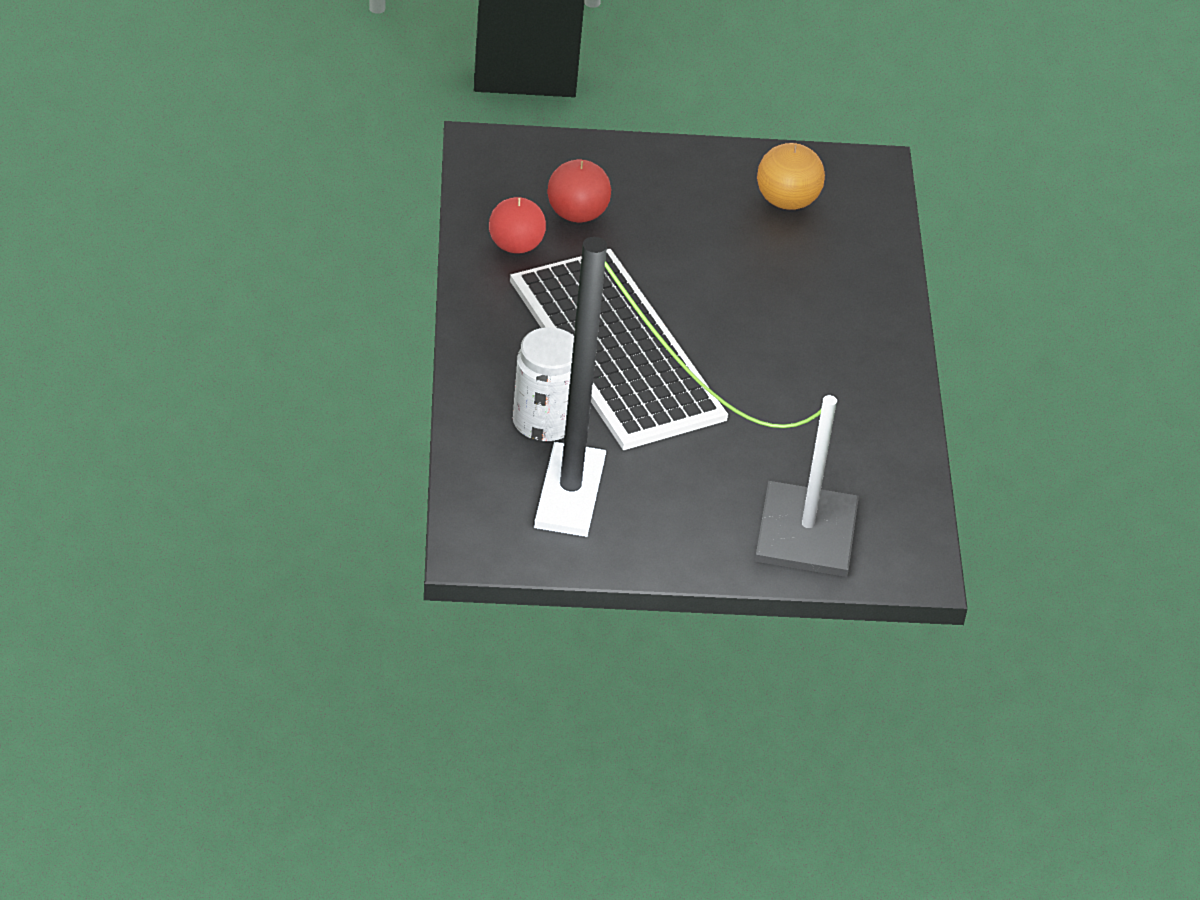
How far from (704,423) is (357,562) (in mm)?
1135

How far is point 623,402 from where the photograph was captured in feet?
11.529

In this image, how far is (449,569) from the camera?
131.13 inches

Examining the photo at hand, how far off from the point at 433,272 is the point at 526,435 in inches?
60.92

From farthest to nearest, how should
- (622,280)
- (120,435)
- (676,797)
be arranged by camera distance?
1. (120,435)
2. (676,797)
3. (622,280)

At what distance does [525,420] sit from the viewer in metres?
3.461

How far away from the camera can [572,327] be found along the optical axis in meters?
3.596

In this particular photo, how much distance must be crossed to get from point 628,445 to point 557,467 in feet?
0.305

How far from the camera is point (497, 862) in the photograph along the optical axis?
13.645 feet

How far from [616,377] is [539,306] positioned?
14.5cm

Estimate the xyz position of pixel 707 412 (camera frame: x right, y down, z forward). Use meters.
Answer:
(0.120, -0.042, 3.513)

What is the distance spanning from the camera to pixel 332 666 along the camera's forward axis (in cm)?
438.1

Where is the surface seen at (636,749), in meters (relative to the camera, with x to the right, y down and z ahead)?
(0.050, 0.412, 4.317)

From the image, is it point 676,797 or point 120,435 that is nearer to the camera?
point 676,797

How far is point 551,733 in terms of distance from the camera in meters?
4.325

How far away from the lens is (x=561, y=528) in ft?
11.075

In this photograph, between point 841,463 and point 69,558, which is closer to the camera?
point 841,463
